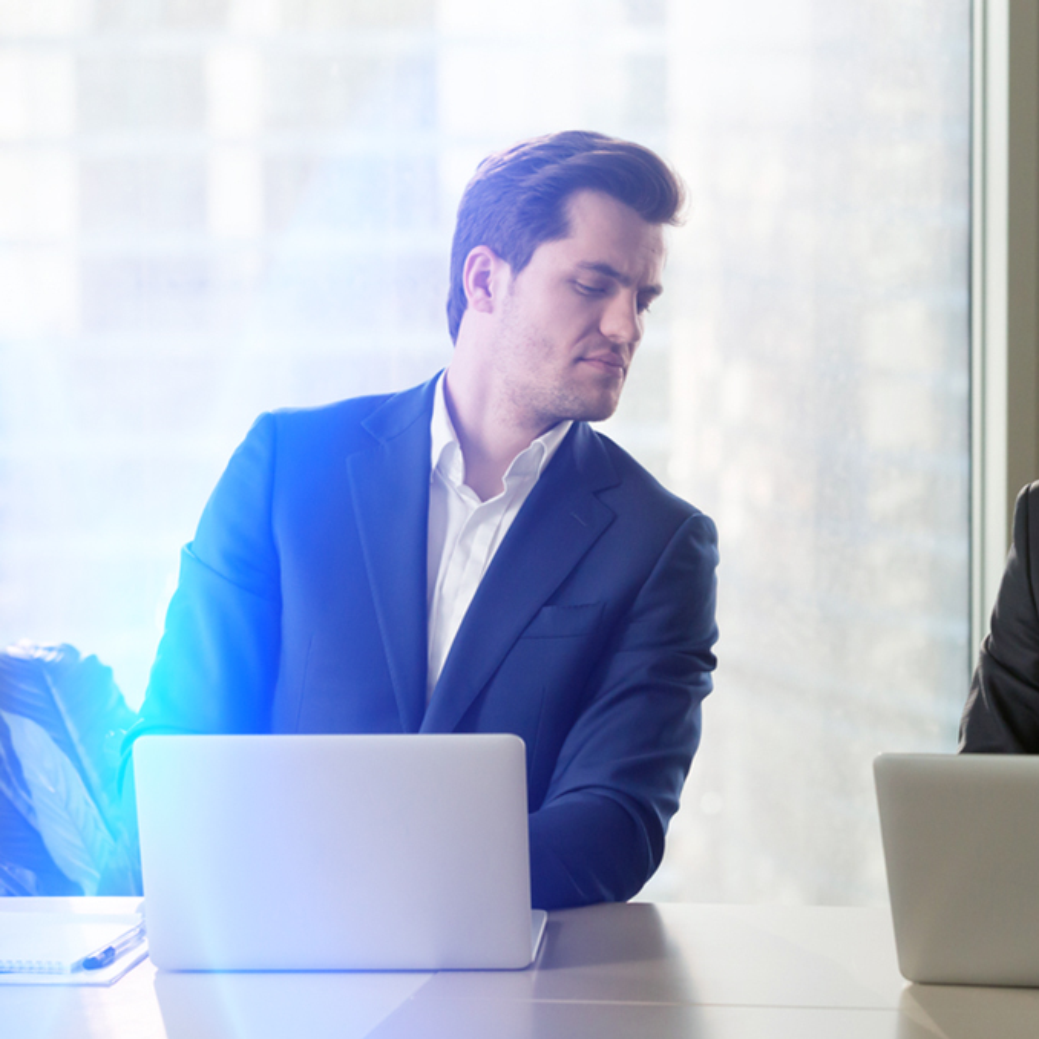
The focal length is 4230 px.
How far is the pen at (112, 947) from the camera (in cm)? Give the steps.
Edge pixels: (78, 967), (145, 927)
Physical size parallel to the image plane ≈ 7.1 cm
Size in pixels = √((145 - 78)² + (967 - 927)²) = 78 px
Distance from the camera = focal length × physical size / size in pixels = 4230 × 7.1 / 78 = 385.0 cm
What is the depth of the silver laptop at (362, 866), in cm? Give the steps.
Edge pixels: (141, 856), (529, 851)
Physical size parallel to the image plane ≈ 34.2 cm
Size in pixels = √((529 - 141)² + (856 - 851)²) = 388 px
Distance from the camera = focal length × physical size / size in pixels = 4230 × 34.2 / 388 = 372.9 cm
